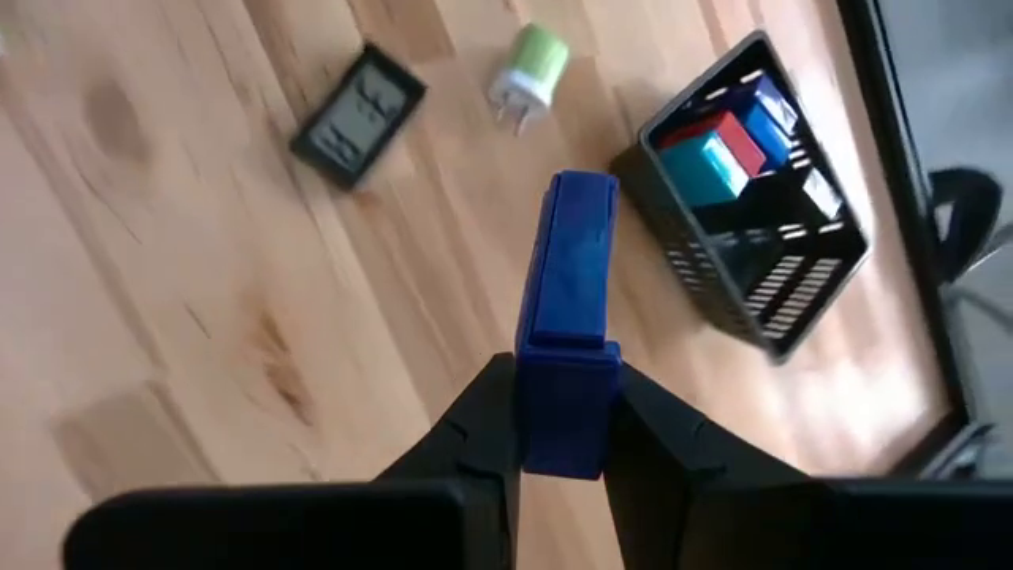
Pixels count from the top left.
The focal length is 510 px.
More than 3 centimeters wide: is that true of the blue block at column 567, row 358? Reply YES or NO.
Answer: NO
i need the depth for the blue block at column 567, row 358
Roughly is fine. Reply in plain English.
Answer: The blue block at column 567, row 358 sits 8 centimeters from the camera.
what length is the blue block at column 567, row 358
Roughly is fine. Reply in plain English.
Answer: The estimated length of the blue block at column 567, row 358 is 7 centimeters.
